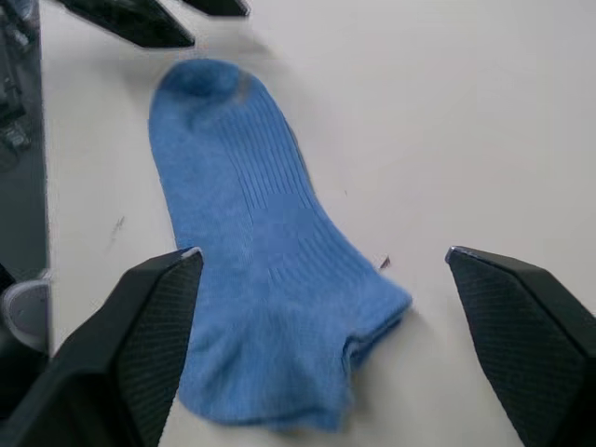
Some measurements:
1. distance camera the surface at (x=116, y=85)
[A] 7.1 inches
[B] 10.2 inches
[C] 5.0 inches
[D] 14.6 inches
B
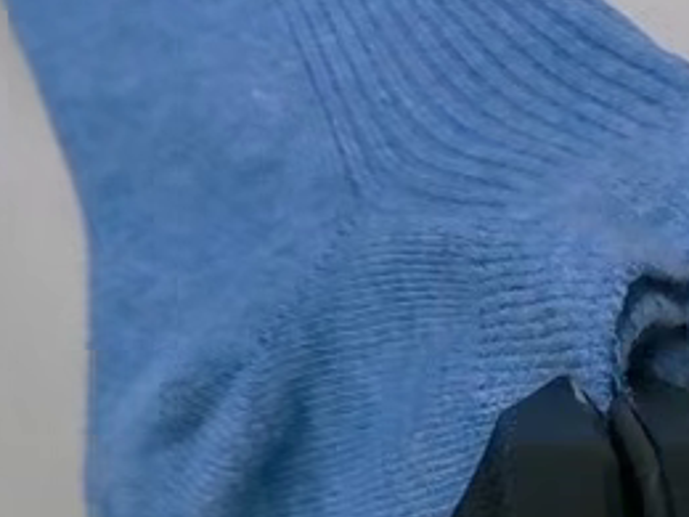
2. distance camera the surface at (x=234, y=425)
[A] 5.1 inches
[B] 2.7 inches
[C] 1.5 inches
A
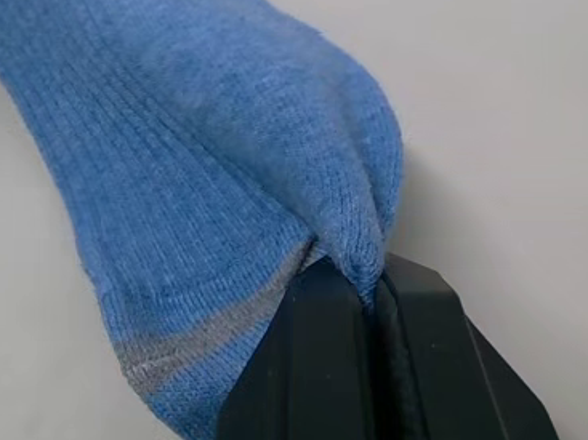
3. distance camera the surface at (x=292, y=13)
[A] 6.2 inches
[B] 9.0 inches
A
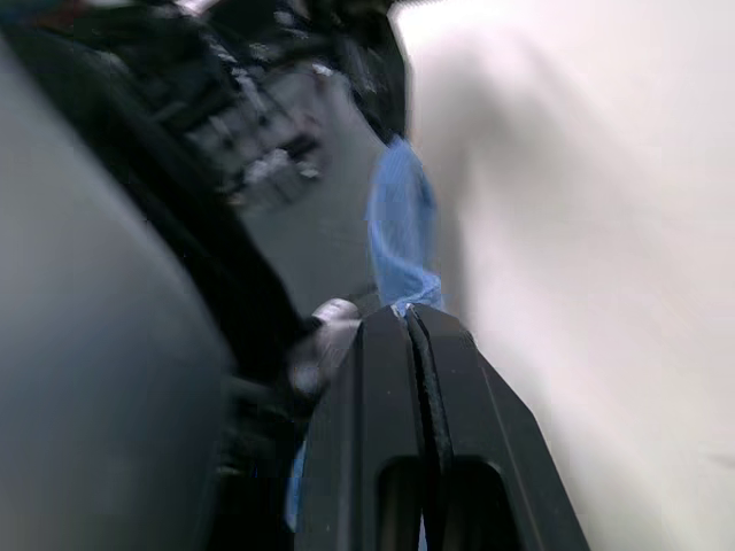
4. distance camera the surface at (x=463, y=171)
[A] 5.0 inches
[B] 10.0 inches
B
